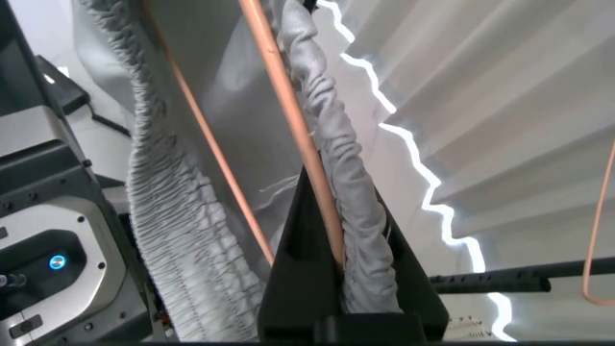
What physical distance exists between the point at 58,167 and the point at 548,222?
1304mm

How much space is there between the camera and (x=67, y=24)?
3.789 feet

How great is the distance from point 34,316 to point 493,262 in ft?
4.763

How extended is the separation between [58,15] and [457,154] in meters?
1.638

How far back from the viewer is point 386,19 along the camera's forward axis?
133.1 cm

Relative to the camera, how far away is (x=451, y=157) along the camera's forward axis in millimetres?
1301

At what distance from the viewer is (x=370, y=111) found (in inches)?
57.77

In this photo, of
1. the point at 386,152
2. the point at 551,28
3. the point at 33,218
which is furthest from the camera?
the point at 386,152

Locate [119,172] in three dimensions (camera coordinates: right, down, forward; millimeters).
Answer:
(-617, -3, 1033)

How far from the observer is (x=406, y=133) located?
1459 millimetres

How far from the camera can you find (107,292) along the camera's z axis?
348mm

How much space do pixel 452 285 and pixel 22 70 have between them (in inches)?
30.85

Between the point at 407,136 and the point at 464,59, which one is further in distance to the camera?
the point at 407,136

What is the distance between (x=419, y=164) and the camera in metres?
1.434

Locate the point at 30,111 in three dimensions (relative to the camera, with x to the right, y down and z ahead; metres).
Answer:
(-0.331, -0.076, 0.371)

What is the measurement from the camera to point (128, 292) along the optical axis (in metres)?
0.358

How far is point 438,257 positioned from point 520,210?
14.60 inches

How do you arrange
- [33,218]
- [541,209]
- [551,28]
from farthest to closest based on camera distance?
[541,209] > [551,28] > [33,218]

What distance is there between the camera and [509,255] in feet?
3.959

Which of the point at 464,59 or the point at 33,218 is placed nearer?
the point at 33,218

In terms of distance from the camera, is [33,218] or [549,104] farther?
[549,104]

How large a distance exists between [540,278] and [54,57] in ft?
4.920

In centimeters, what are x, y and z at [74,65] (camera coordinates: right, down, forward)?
(-82.4, -38.6, 110.3)
